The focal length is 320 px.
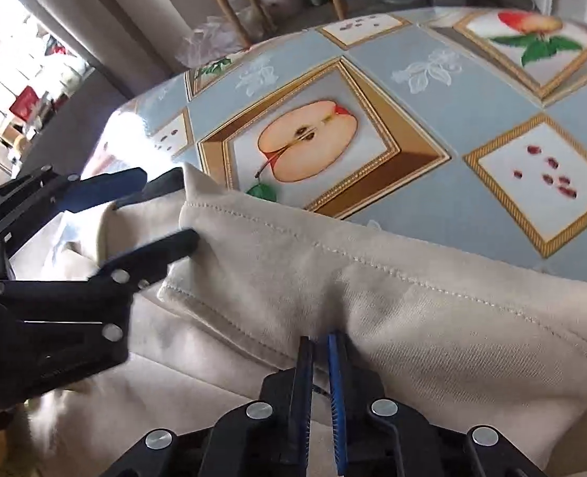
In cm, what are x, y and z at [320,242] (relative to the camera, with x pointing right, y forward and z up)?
(1.1, 12.8, -0.2)

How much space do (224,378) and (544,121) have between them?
0.706 ft

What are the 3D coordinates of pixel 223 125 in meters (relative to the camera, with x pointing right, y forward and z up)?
(-0.056, 0.239, 0.089)

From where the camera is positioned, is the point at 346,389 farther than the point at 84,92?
No

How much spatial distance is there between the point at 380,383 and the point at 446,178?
0.355 ft

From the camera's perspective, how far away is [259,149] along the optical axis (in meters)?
0.209

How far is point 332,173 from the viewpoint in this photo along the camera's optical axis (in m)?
0.176

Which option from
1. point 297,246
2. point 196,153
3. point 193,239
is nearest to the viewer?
point 297,246

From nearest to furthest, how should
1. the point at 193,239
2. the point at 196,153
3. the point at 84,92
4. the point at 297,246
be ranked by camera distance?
the point at 297,246, the point at 193,239, the point at 196,153, the point at 84,92

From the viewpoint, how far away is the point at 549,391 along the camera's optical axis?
2.91 inches

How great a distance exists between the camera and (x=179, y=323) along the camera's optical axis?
6.25 inches

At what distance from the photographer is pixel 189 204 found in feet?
0.545

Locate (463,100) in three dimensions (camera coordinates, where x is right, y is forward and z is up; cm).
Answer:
(9.9, 16.2, 8.5)

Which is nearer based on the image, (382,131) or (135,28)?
(382,131)

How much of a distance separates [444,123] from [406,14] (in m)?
0.153

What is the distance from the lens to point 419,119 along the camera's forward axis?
168 mm

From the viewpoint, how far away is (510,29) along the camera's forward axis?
169 millimetres

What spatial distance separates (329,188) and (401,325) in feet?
0.305

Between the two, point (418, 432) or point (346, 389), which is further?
point (346, 389)

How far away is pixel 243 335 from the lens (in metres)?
0.137

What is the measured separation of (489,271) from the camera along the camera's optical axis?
10.0 centimetres

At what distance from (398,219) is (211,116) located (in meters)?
0.184

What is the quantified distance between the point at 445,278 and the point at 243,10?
146.0 cm
